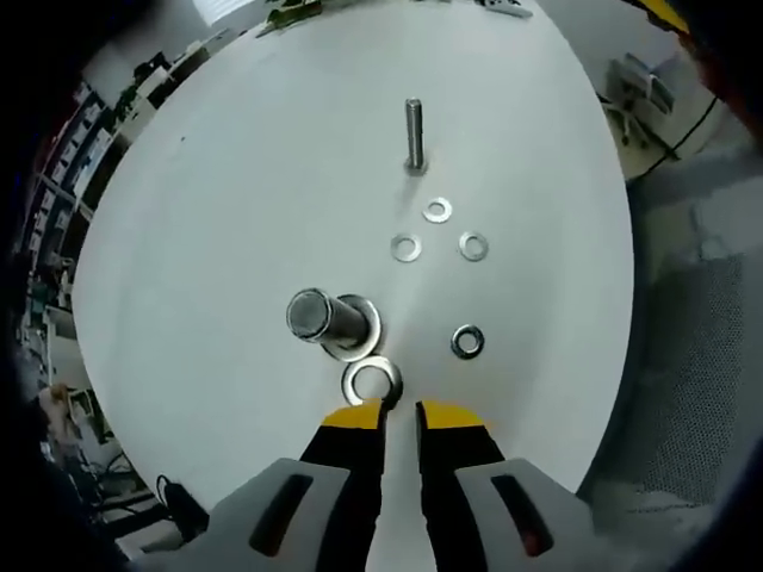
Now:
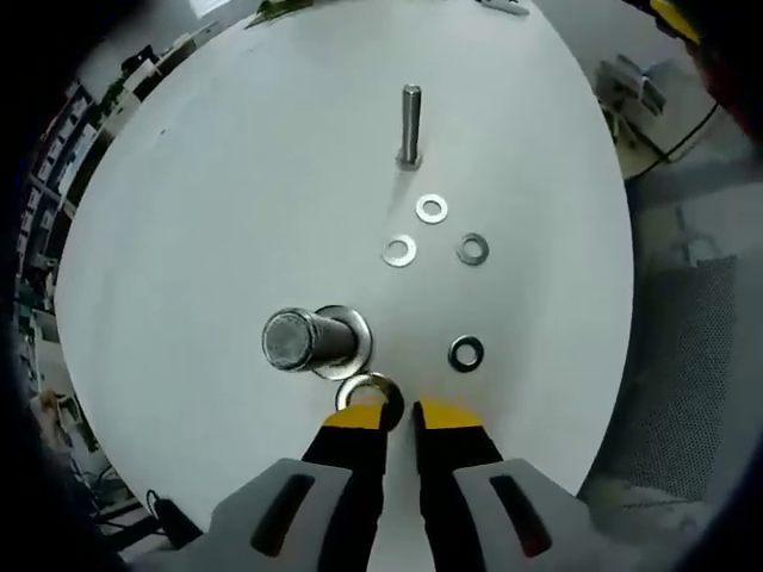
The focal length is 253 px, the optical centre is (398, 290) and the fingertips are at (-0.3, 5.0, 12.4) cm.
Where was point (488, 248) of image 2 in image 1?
[488, 245]
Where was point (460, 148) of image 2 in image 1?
[463, 154]
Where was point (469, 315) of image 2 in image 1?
[471, 307]
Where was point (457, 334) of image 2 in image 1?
[459, 324]
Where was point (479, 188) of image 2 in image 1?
[481, 191]
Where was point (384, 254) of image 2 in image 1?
[392, 250]
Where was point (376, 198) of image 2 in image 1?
[386, 201]
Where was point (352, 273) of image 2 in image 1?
[364, 267]
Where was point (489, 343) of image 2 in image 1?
[489, 333]
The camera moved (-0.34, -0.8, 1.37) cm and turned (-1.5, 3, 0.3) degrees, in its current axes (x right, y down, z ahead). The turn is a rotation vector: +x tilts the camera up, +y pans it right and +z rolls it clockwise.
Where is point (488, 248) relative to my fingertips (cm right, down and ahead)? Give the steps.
Match in image 1: (488, 245)
Lens distortion: too large to triangulate
Estimated depth ≈ 14.0 cm
Right of the camera ≈ 5.2 cm
Down from the camera ≈ -2.5 cm
From the fingertips = (right, down, depth) − fingertips = (5.2, -2.5, 14.0) − (-0.3, 5.0, 12.4) = (5.5, -7.5, 1.6) cm
Would the fingertips close on that exact spot? no
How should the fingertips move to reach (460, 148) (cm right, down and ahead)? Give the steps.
Match in image 1: (463, 154)
Lens distortion: too large to triangulate
Estimated depth ≈ 15.7 cm
Right of the camera ≈ 4.4 cm
Down from the camera ≈ -10.3 cm
From the fingertips = (right, down, depth) − fingertips = (4.4, -10.3, 15.7) − (-0.3, 5.0, 12.4) = (4.7, -15.3, 3.3) cm
Would the fingertips close on that exact spot? no
